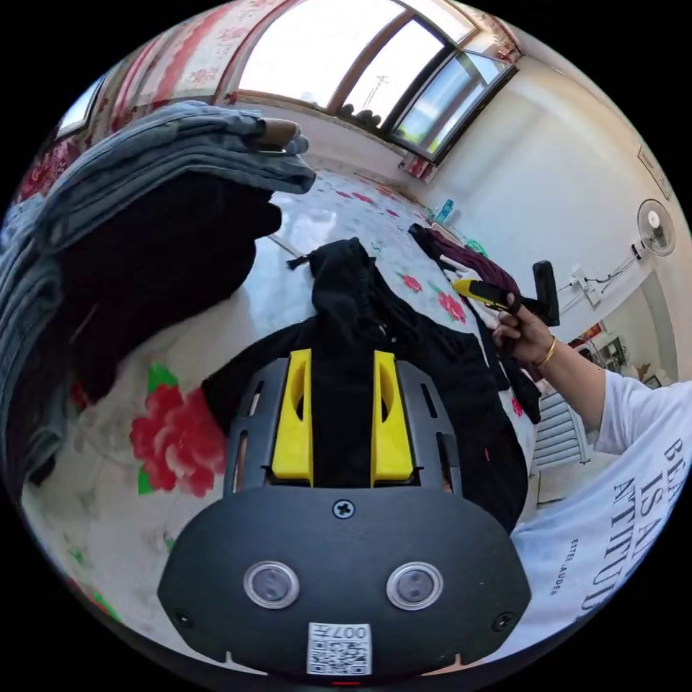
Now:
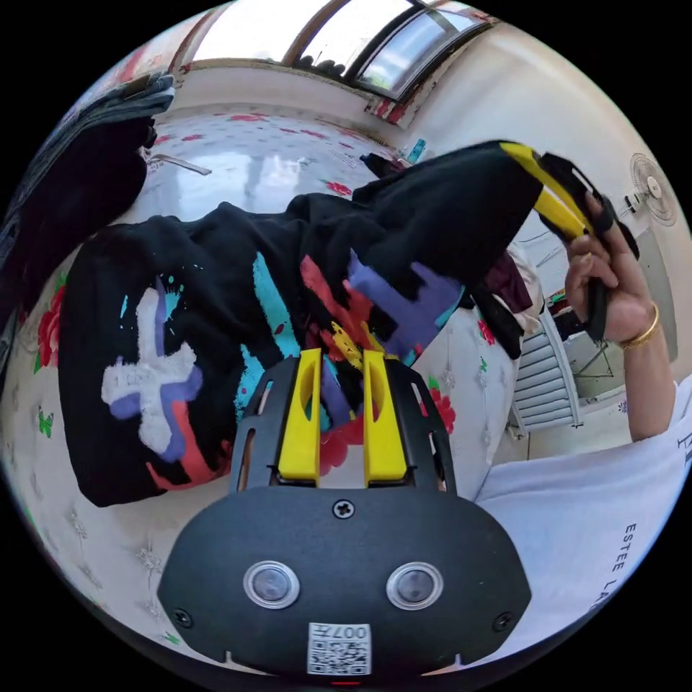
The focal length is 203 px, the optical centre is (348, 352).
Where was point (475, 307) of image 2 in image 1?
[510, 388]
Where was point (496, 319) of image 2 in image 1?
[524, 394]
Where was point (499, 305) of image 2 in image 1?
[525, 377]
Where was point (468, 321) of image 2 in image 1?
[504, 399]
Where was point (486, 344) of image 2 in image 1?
[516, 416]
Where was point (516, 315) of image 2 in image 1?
[537, 383]
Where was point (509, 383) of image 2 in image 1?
[531, 445]
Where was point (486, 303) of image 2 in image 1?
[517, 380]
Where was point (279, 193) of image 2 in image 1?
hidden
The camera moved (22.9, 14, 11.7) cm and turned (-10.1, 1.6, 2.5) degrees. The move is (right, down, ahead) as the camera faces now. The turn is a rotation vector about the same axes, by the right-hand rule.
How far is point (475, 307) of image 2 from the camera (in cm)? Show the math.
In image 1: (510, 388)
Lens distortion: too large to triangulate
Estimated depth ≈ 60.5 cm
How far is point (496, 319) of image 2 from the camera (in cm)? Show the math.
In image 1: (524, 394)
Lens distortion: too large to triangulate
Estimated depth ≈ 58.8 cm
